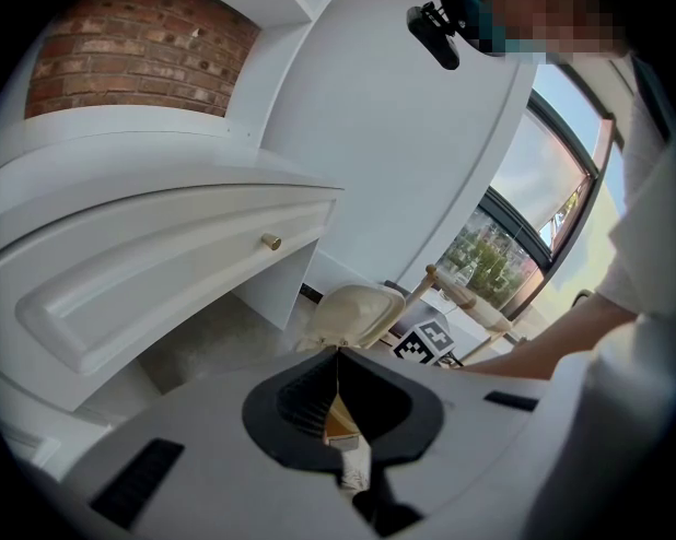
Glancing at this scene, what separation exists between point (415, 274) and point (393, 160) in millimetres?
576

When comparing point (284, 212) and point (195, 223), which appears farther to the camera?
point (284, 212)

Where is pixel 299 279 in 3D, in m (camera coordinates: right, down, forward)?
(-0.150, 0.036, 0.628)

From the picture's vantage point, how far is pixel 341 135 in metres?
0.643

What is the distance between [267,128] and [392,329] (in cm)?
119.2

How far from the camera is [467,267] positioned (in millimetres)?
794

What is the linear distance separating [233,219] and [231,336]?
770 millimetres

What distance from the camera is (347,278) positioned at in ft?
3.076

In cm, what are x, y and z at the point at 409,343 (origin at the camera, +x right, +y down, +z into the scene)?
(11.0, 11.4, 23.1)

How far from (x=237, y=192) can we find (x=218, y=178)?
2.9cm

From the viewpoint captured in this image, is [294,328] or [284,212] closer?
[284,212]

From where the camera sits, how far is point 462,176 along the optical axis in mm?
573

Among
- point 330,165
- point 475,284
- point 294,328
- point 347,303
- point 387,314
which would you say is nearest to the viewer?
point 347,303

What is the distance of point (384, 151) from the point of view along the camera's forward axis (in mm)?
628

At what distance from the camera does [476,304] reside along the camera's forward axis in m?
0.345

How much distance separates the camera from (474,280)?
1.077m

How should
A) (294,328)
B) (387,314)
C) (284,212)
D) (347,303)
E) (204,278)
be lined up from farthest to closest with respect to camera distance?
(294,328) → (387,314) → (347,303) → (284,212) → (204,278)

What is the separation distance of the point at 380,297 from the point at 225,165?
1.070 ft

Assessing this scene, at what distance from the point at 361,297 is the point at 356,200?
587mm

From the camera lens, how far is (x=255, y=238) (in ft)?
0.670

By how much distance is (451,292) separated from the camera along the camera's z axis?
1.234ft

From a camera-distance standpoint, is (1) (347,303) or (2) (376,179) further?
(2) (376,179)

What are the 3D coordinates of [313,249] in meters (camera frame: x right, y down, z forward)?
(-0.083, -0.068, 0.547)
